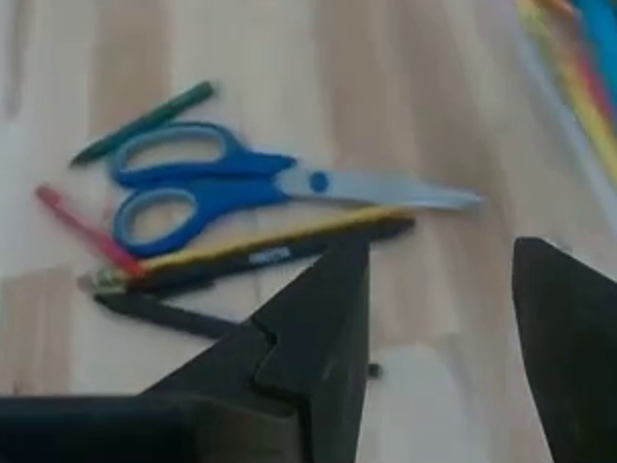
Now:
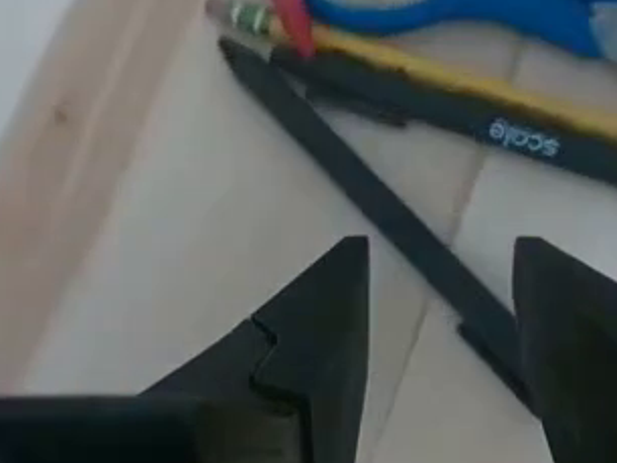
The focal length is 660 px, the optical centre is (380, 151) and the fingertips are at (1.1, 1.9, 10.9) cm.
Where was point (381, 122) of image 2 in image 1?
[201, 289]
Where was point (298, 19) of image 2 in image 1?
[130, 263]
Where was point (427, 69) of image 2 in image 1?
[209, 250]
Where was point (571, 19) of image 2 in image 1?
[267, 188]
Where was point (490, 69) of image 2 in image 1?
[241, 233]
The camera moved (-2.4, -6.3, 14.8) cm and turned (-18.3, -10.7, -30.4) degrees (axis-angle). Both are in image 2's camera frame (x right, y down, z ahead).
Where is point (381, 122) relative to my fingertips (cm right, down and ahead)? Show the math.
Same point in image 1: (201, 289)
Lens distortion: small
With the camera's turn undone = (201, 289) rotated by (18.3, 10.7, 30.4) degrees = (334, 9)
Shift in y = 9 − 122 = -113 px
Pixels from centre = 9 − 151 = -142 px
Depth = (focal length × move down − pixels from centre × move ahead) / shift = (660 × (-6.3) − (-142) × 14.8) / (-113) = (-4158 − (-2101.6)) / (-113) = -2056.4 / (-113) = 18.2 cm
Right of the camera = (x − centre x) × depth / focal length = (381 − 380) × 18.2 / 660 = 0.0 cm
Down from the camera = (y − centre y) × depth / focal length = (122 − 151) × 18.2 / 660 = -0.8 cm
From the fingertips = (right, down, depth) − fingertips = (0.0, -0.8, 18.2) − (1.1, 1.9, 10.9) = (-1.1, -2.7, 7.3) cm
Between the fingers? no
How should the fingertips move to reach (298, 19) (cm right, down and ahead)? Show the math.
Same point in image 1: (130, 263)
Lens distortion: small
With the camera's turn undone = (130, 263) rotated by (18.3, 10.7, 30.4) degrees = (287, -48)
Shift in y = -48 − 19 = -67 px
Pixels from centre = -48 − 151 = -199 px
Depth = (focal length × move down − pixels from centre × move ahead) / shift = (660 × (-6.3) − (-199) × 14.8) / (-67) = (-4158 − (-2945.2)) / (-67) = -1212.8 / (-67) = 18.1 cm
Right of the camera = (x − centre x) × depth / focal length = (298 − 380) × 18.1 / 660 = -2.2 cm
Down from the camera = (y − centre y) × depth / focal length = (19 − 151) × 18.1 / 660 = -3.6 cm
From the fingertips = (right, down, depth) − fingertips = (-2.2, -3.6, 18.1) − (1.1, 1.9, 10.9) = (-3.3, -5.5, 7.2) cm
Between the fingers? no
